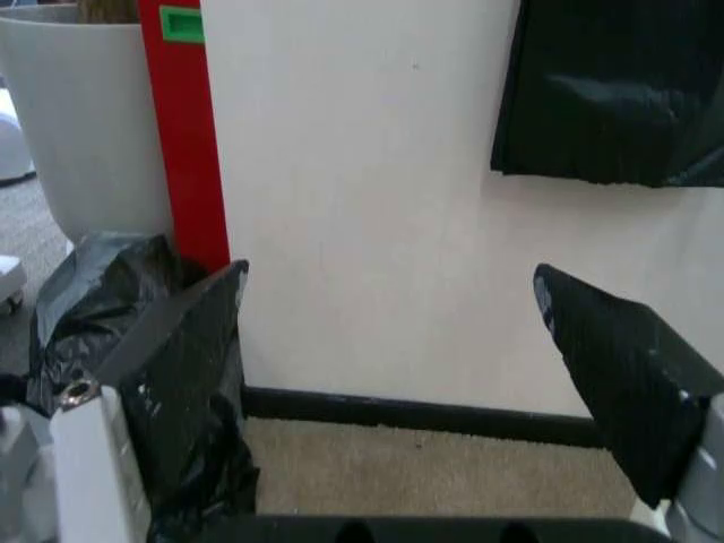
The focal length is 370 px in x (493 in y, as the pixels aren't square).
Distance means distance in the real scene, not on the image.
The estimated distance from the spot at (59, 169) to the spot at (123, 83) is 21.7 centimetres.
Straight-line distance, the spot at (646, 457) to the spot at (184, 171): 74.0 centimetres.
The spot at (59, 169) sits 74.4 centimetres from the camera.
